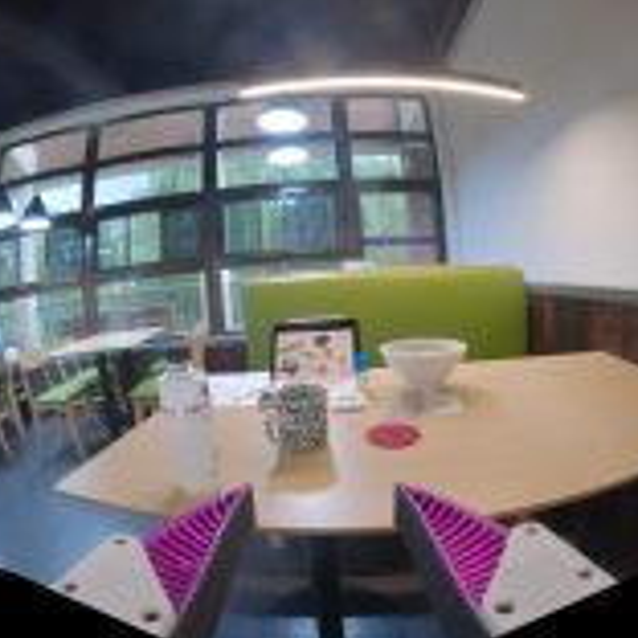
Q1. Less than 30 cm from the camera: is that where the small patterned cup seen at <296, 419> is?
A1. no

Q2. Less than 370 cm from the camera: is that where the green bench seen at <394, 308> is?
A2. yes

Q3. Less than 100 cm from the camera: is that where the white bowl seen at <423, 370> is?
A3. yes

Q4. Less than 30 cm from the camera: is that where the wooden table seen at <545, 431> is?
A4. no

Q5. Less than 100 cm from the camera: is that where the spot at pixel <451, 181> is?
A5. no

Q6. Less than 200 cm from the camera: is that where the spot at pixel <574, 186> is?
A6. yes

